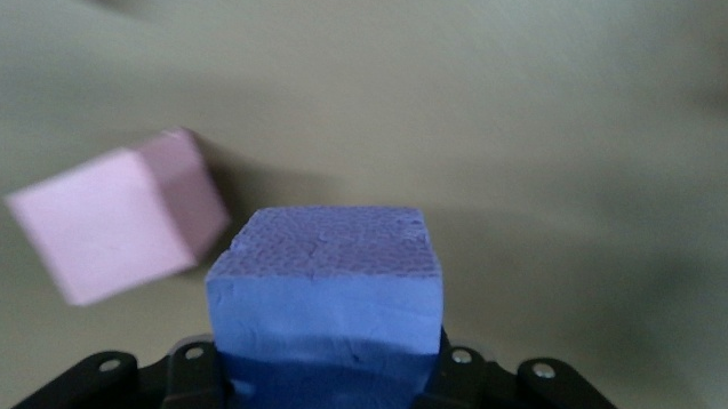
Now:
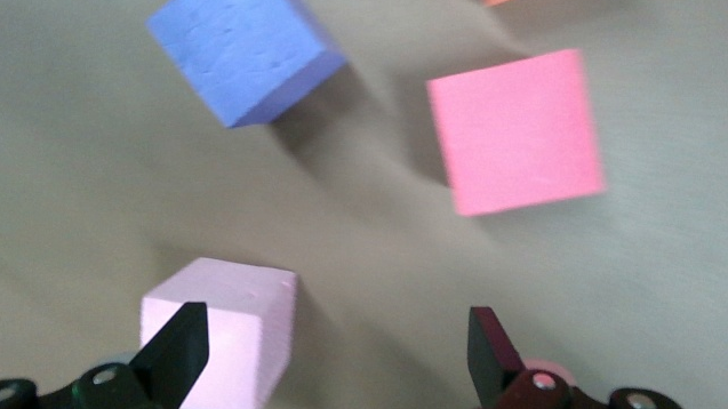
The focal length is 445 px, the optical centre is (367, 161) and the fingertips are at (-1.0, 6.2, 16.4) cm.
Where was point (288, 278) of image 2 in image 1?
[175, 131]
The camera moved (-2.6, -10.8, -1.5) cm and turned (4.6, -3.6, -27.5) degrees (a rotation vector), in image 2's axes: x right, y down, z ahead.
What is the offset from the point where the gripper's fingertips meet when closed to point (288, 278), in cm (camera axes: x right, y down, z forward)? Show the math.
Match in image 1: (175, 131)
Lens distortion: small
With the camera's turn undone = (175, 131) rotated by (-4.6, 3.6, 27.5) degrees = (234, 90)
Disparity in y = 90 − 278 = -188 px
Pixels from centre = 90 − 161 = -71 px
Depth = (focal length × move down − pixels from centre × move ahead) ÷ disparity = (445 × (-10.8) − (-71) × (-1.5)) ÷ (-188) = (-4806 − 106.5) ÷ (-188) = -4912.5 ÷ (-188) = 26.1 cm
Right of the camera = (x − centre x) × depth ÷ focal length = (288 − 367) × 26.1 ÷ 445 = -4.6 cm
Down from the camera = (y − centre y) × depth ÷ focal length = (278 − 161) × 26.1 ÷ 445 = 6.9 cm
Offset = (right, down, depth) − fingertips = (-4.6, 6.9, 26.1) − (-1.0, 6.2, 16.4) = (-3.6, 0.7, 9.7) cm
Between the fingers? no
